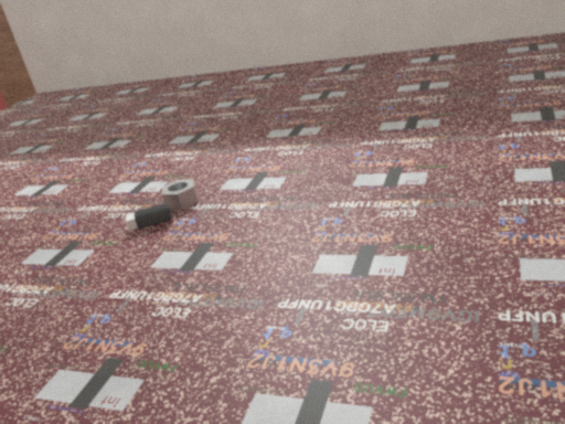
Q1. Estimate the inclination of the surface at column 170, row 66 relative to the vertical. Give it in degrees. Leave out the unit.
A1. 0

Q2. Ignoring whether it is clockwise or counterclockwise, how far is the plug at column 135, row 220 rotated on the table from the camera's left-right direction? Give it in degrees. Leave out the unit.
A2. 14

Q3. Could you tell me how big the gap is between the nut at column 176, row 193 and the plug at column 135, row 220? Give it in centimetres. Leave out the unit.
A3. 1.3

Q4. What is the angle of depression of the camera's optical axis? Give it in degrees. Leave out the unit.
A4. 27

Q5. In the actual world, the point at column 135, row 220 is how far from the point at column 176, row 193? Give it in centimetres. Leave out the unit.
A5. 5.8

